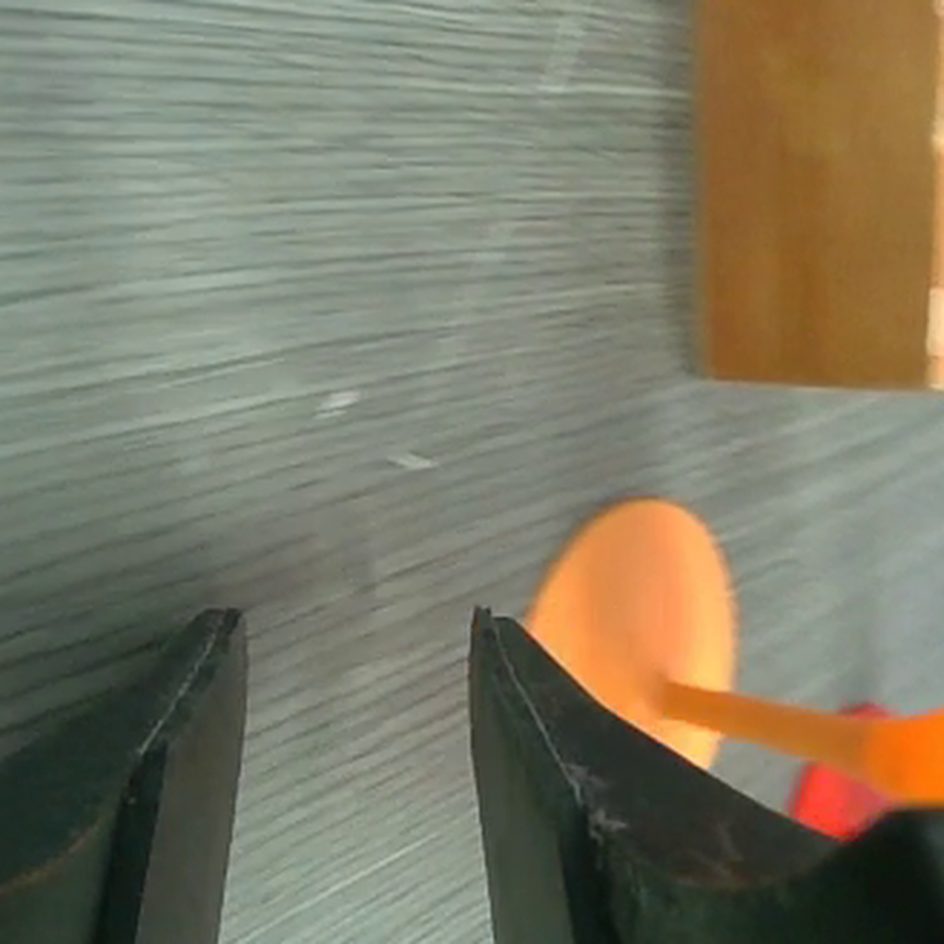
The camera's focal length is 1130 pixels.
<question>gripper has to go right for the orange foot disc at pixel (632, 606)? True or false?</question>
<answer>true</answer>
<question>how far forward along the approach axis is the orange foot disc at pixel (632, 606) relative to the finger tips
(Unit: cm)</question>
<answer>4.2 cm</answer>
